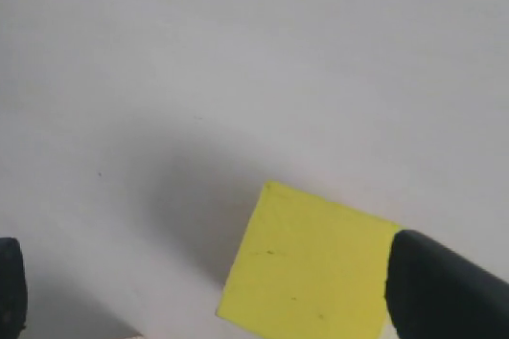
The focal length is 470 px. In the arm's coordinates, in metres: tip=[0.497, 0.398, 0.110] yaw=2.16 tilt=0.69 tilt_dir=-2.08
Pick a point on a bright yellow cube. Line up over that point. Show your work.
Bright yellow cube: pixel (311, 291)
Going straight down, the gripper lands at: (269, 264)
Gap right in the image ≈ 0.016 m
Gap up in the image ≈ -0.010 m
Image right, in the arm's axes = (cos(yaw), sin(yaw)) = (cos(2.16), sin(2.16)) = (-0.556, 0.831)
Image up, in the arm's axes = (-sin(yaw), cos(yaw)) = (-0.831, -0.556)
Move = gap right * image right + gap up * image up = 0.016 * (-0.556, 0.831) + (-0.010) * (-0.831, -0.556) = (-0.001, 0.019) m
Goal = tip + move = (0.497, 0.398) + (-0.001, 0.019) = (0.496, 0.417) m
Length of the move = sqrt((-0.001)^2 + 0.019^2) = 0.019 m
Lined up already (within 0.02 m)? 0.019 < 0.02, so yes
